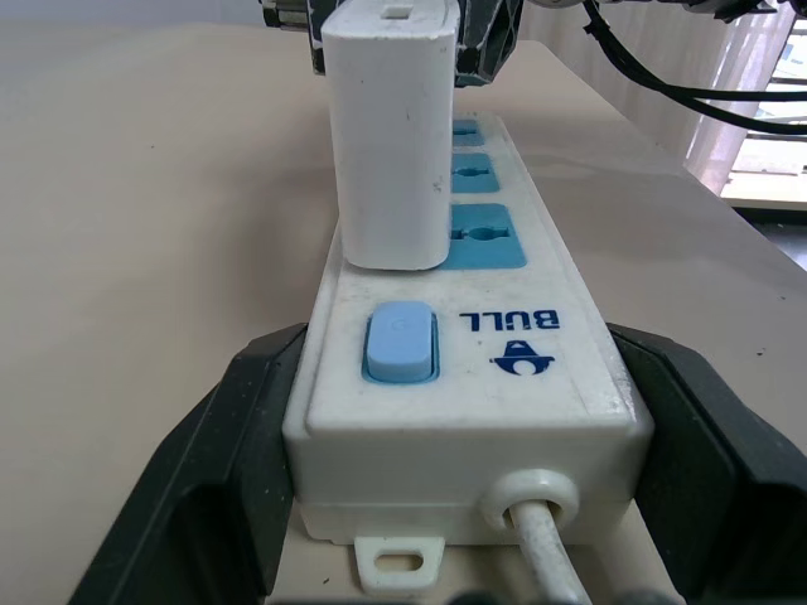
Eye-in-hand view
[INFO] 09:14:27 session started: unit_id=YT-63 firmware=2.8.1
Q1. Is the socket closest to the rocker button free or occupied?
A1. Occupied

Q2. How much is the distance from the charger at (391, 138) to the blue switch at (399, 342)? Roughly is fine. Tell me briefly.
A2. The distance separating the charger at (391, 138) and the blue switch at (399, 342) is roughly 0.04 meters.

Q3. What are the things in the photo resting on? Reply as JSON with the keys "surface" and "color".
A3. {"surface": "tabletop", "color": "beige"}

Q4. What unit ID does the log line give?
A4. YT-63

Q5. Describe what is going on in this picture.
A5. A white power strip with blue sockets lies between two dark gripper fingers, with a white plug-in block standing on it. Another piece of robotic equipment and some black cables are visible at the top. A bright window with a sheer curtain is in the background on the right.

